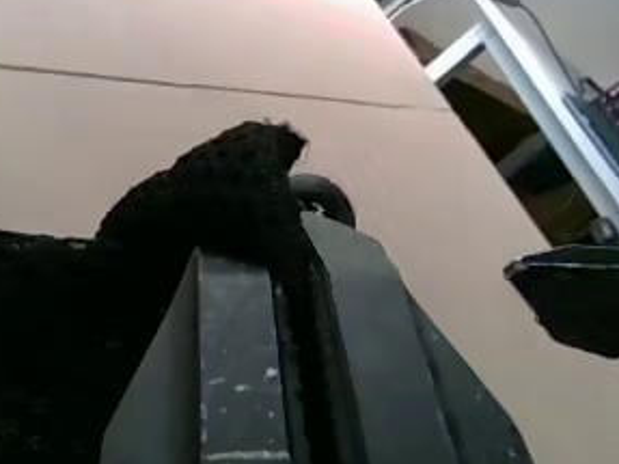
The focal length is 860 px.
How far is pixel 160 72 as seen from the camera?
1.251 ft

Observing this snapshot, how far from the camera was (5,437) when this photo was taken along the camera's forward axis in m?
0.107

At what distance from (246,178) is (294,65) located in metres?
0.445

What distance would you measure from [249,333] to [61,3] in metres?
0.307

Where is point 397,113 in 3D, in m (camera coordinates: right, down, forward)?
(0.063, -0.087, 0.632)

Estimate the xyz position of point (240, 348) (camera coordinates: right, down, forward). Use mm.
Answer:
(-6, 9, 70)

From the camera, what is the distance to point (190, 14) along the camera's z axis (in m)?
0.446

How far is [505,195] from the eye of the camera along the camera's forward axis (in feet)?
2.430

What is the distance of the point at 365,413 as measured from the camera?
66mm

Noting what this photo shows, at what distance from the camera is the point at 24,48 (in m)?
0.305

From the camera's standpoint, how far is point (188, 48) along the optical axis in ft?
1.374

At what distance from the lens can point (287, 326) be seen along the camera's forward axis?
0.076 meters

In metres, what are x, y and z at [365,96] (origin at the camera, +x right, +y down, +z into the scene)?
(0.037, -0.095, 0.596)

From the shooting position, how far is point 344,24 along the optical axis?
2.146 ft
